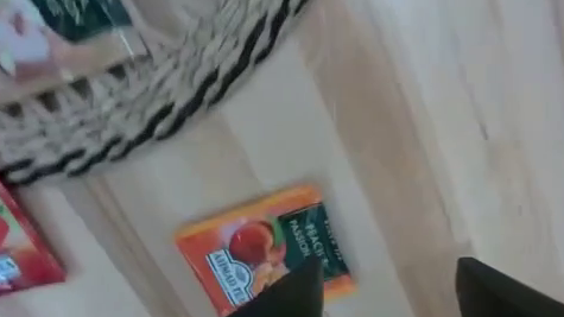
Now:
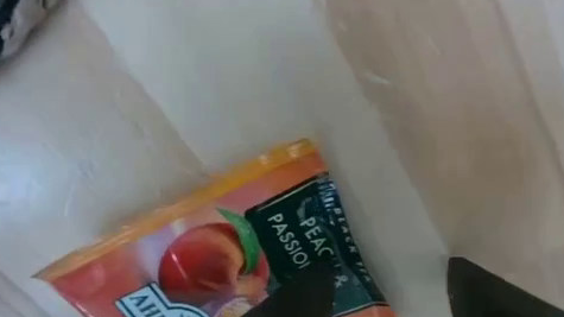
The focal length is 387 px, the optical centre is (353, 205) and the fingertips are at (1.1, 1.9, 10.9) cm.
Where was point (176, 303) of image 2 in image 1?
[235, 260]
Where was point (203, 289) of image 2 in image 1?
[251, 255]
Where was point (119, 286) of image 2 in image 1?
[208, 247]
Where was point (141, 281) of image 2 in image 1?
[220, 246]
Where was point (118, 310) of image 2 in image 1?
[205, 260]
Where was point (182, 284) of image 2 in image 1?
[240, 250]
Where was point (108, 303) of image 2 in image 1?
[201, 255]
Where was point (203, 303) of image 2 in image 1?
[249, 262]
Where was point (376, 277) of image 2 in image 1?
[345, 257]
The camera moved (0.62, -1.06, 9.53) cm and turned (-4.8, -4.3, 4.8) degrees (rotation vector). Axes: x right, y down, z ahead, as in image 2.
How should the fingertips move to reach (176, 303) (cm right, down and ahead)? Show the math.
Same point in image 1: (235, 260)
Lens distortion: small
Without the rotation = (235, 260) rotated by (4.8, 4.3, -4.8) degrees = (270, 235)
Parallax in x = 270 - 176 = 94 px
Pixels from centre = 270 - 353 = -83 px
Depth = (focal length * move right - pixels from centre * move ahead) / parallax = (387 * 0.62 - (-83) * 9.53) / 94 = (239.94 - (-790.99)) / 94 = 1030.93 / 94 = 11.0 cm
Right of the camera = (x - centre x) * depth / focal length = (176 - 353) * 11.0 / 387 = -5.0 cm
Down from the camera = (y - centre y) * depth / focal length = (303 - 205) * 11.0 / 387 = 2.8 cm
From the fingertips = (right, down, depth) - fingertips = (-5.0, 2.8, 11.0) - (1.1, 1.9, 10.9) = (-6.1, 0.9, 0.1) cm
Would the fingertips close on that exact spot? no
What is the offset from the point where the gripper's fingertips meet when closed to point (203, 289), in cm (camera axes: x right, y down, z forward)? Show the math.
Same point in image 1: (251, 255)
Lens distortion: small
Without the rotation = (251, 255) rotated by (4.8, 4.3, -4.8) degrees = (285, 229)
Parallax in x = 285 - 203 = 82 px
Pixels from centre = 285 - 353 = -68 px
Depth = (focal length * move right - pixels from centre * move ahead) / parallax = (387 * 0.62 - (-68) * 9.53) / 82 = (239.94 - (-648.04)) / 82 = 887.98 / 82 = 10.8 cm
Right of the camera = (x - centre x) * depth / focal length = (203 - 353) * 10.8 / 387 = -4.2 cm
Down from the camera = (y - centre y) * depth / focal length = (289 - 205) * 10.8 / 387 = 2.3 cm
From the fingertips = (right, down, depth) - fingertips = (-4.2, 2.3, 10.8) - (1.1, 1.9, 10.9) = (-5.3, 0.4, -0.1) cm
Would the fingertips close on that exact spot? no
